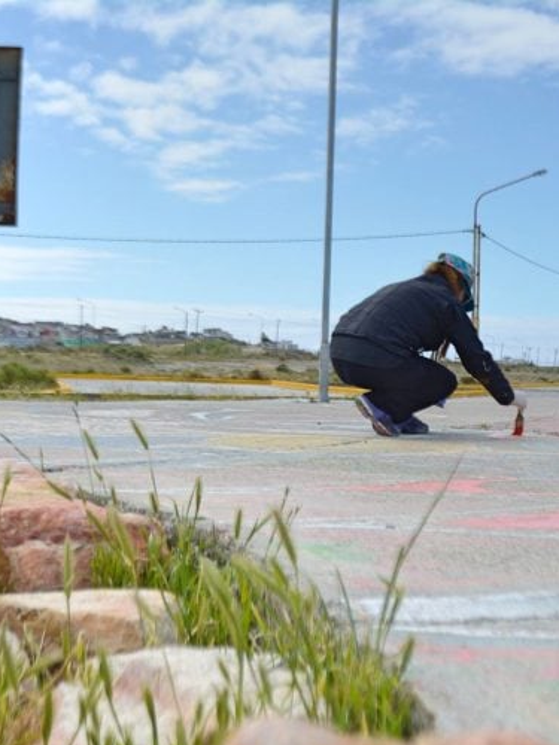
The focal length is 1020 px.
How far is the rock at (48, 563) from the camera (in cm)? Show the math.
Edges: (6, 558), (93, 554)
Actual size ≈ 19.6 cm
Apparent size = √((93 − 6)² + (558 − 554)²) = 87 px
Depth = focal length × actual size ÷ apparent size = 1020 × 19.6 ÷ 87 = 229.8 cm
